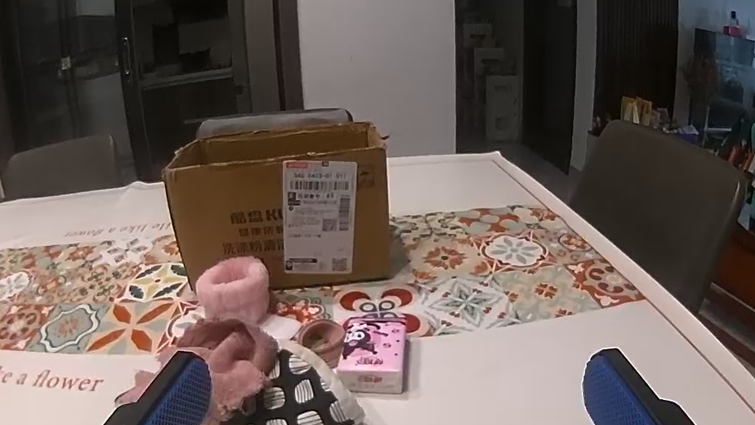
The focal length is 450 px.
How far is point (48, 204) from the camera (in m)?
0.800
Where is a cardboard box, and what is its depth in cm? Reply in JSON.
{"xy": [301, 200], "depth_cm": 44.5}
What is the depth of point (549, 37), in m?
3.077
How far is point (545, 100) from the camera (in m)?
3.330
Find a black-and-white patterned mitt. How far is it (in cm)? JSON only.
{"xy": [306, 402], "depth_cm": 28.6}
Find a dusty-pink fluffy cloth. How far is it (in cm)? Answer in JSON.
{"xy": [240, 352], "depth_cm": 30.8}
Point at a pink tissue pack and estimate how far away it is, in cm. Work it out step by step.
Location: (371, 362)
Edges: (342, 353), (404, 357)
Span in the image = √((404 − 342)² + (357 − 353)²) = 62 px
Actual span ≈ 5.0 cm
Depth = focal length × actual span ÷ span in the image = 450 × 5.0 ÷ 62 = 36.3 cm
